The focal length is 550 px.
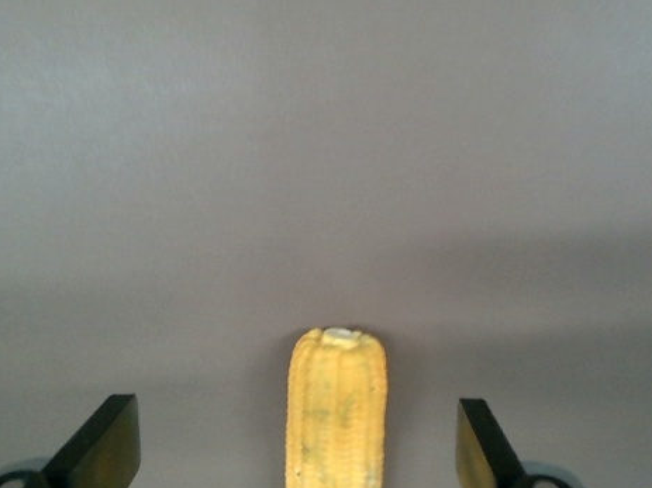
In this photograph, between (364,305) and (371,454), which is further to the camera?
(364,305)

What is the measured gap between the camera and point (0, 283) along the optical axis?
0.310 metres

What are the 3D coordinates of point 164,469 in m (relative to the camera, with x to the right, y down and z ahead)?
(-0.093, 0.129, 0.322)

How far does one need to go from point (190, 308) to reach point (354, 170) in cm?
11.8

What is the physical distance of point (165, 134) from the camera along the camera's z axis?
29.2 cm

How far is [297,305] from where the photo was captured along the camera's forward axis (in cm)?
30.2

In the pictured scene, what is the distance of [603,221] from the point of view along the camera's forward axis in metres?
0.286

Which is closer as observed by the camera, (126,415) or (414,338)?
(126,415)

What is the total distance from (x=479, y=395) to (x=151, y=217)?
0.676ft

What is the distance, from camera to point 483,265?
293mm

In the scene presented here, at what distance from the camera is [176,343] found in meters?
0.310

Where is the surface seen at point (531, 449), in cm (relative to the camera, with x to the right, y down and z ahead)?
(11.5, 11.5, 30.8)

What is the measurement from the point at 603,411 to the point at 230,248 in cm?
22.5

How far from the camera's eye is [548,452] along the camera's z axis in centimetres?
30.8

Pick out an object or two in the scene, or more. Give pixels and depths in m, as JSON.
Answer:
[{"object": "corn", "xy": [338, 438], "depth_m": 0.264}]

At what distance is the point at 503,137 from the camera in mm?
282

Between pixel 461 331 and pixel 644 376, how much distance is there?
104mm
